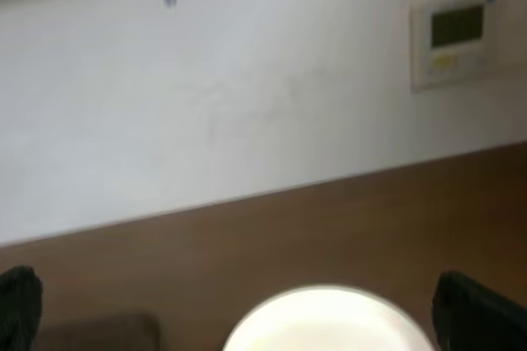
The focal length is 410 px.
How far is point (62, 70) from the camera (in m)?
0.589
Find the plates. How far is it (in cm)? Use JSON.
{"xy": [333, 327], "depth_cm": 41.1}
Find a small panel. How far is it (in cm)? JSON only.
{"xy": [453, 39], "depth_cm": 61.1}
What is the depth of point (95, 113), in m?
0.617
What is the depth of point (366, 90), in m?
0.637
